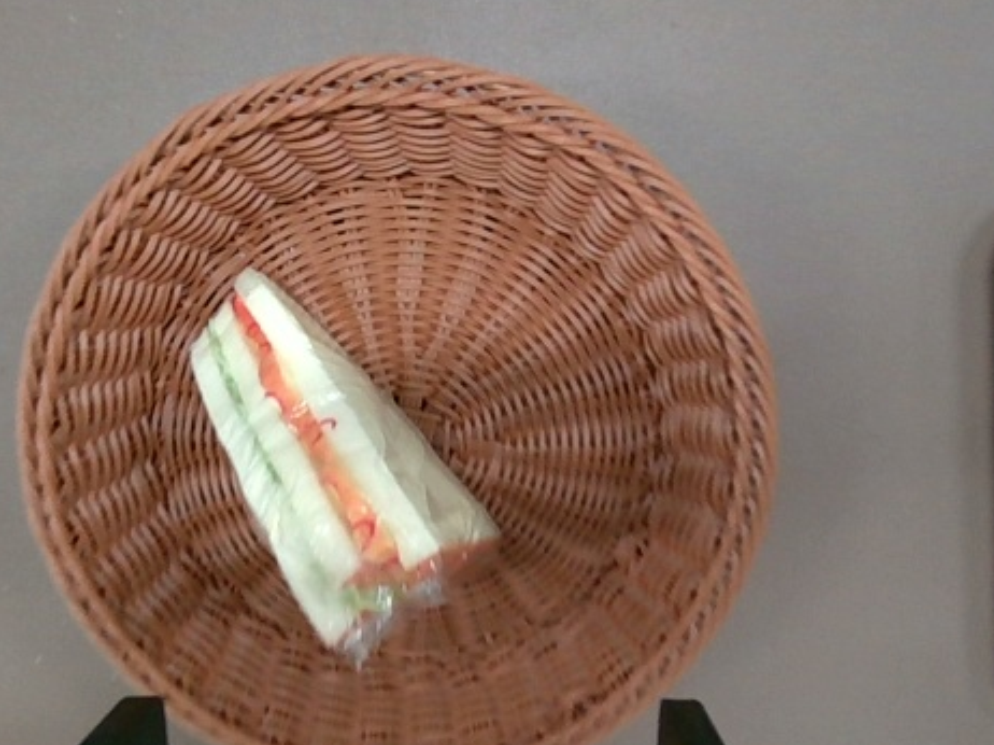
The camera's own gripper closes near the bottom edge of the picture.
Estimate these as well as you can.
the round reddish-brown basket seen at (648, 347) offset left or right of the fingertips: right 3 inches
camera-to-round reddish-brown basket distance: 14 inches
the sandwich fingertip range: 5 inches
Wrist-cam up/down from the gripper axis toward the round reddish-brown basket: up
